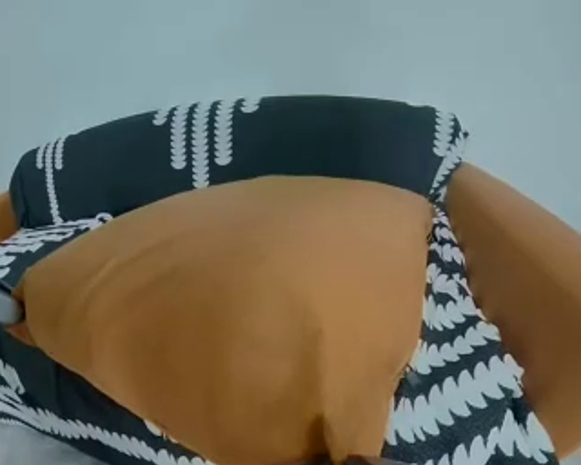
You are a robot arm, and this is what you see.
The estimated depth of the spot at pixel (494, 79) from the camera is 58.4 cm.
From the viewpoint of this photo, the spot at pixel (576, 222) is 61.1 cm away.
The camera is separated from the spot at pixel (527, 102) by 57.3 cm.
From the camera, the spot at pixel (253, 71) is more distant than the spot at pixel (433, 387) by 52.5 cm.
The distance from the camera to the spot at pixel (567, 320) is 15.9 cm.
The Euclidean distance from the spot at pixel (429, 396) to the spot at pixel (527, 102) measures 79.5 cm.
The image puts the spot at pixel (429, 396) at a depth of 20.1 cm.
